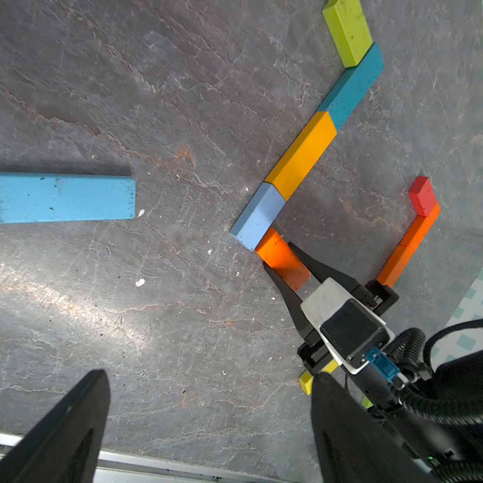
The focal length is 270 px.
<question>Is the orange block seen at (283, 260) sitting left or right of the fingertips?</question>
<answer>right</answer>
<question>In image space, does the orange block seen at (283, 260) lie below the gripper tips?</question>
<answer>no</answer>
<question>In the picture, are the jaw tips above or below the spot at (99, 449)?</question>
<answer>above</answer>
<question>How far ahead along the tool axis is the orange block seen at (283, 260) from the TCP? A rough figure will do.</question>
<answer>0.19m</answer>
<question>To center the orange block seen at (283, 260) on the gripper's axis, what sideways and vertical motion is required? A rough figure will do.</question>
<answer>0.08m right / 0.07m down</answer>
